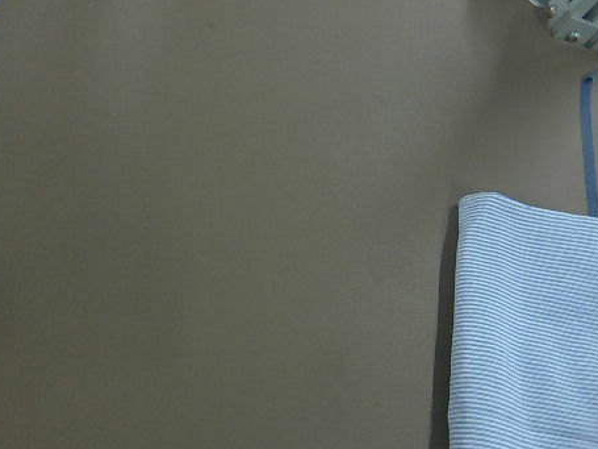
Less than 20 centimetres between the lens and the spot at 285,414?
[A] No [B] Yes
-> [A] No
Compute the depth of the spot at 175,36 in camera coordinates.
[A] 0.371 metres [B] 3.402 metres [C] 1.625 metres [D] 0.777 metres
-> [A] 0.371 metres
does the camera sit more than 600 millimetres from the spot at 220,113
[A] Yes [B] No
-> [B] No
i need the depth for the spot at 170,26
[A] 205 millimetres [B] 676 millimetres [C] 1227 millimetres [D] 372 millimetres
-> [D] 372 millimetres
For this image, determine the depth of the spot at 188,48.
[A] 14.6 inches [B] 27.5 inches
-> [A] 14.6 inches
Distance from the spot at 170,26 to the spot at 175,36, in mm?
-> 7 millimetres
